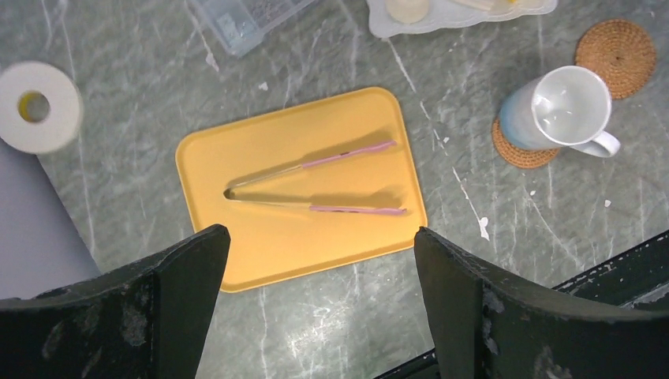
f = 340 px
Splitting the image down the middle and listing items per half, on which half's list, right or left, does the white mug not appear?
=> left
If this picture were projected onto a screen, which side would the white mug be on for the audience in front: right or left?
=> right
